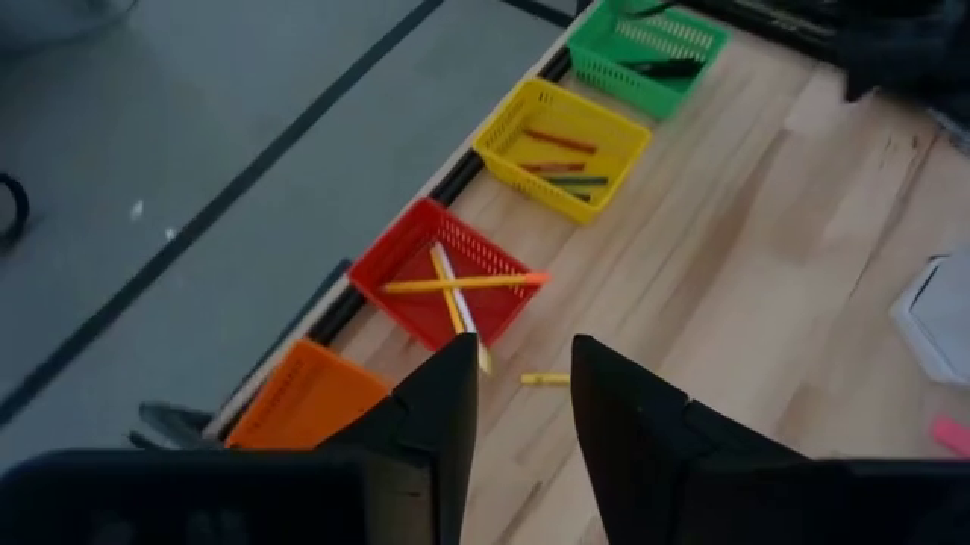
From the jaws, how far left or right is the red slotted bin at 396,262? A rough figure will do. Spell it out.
eleven centimetres to the left

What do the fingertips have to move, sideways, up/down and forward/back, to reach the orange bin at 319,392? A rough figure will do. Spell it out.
seventeen centimetres to the left, twenty-one centimetres down, thirty-one centimetres forward

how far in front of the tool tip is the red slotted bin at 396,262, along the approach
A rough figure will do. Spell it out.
thirty-eight centimetres

